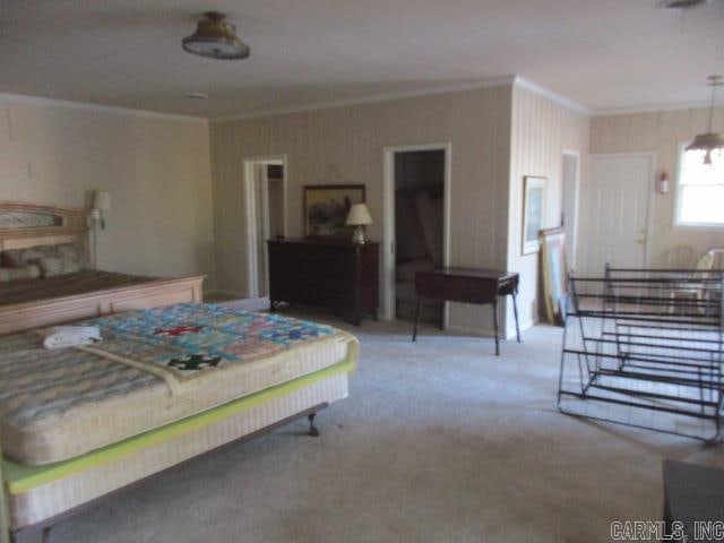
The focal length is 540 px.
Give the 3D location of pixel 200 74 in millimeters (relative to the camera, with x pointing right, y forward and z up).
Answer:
(-1418, 4746, 1736)

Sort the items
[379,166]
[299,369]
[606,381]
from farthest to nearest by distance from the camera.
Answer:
[379,166]
[606,381]
[299,369]

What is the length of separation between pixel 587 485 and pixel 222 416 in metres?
1.81

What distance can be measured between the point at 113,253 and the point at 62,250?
1.13 metres

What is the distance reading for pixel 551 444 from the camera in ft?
10.1

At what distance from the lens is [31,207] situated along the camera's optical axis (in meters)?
5.65

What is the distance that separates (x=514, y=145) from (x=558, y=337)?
194 centimetres

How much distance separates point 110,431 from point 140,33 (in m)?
2.63

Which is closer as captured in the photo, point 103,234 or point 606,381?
point 606,381

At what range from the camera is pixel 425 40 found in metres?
3.75

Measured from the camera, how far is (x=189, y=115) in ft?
23.2

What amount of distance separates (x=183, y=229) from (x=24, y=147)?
6.91 ft

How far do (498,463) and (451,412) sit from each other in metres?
0.68

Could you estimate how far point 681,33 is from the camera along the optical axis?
3639 mm

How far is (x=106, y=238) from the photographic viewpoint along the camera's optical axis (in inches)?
251

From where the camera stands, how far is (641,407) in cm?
329

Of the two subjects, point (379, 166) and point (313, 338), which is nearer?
point (313, 338)

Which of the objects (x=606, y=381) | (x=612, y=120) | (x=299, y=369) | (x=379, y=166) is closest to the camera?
(x=299, y=369)

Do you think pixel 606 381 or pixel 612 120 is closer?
pixel 606 381

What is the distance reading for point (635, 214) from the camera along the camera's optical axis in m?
6.95

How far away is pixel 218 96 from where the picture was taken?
19.0 ft

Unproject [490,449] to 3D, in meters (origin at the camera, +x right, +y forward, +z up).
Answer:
(0.72, 3.02, -1.00)

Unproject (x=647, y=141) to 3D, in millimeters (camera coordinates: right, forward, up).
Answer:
(3585, 6773, 1626)
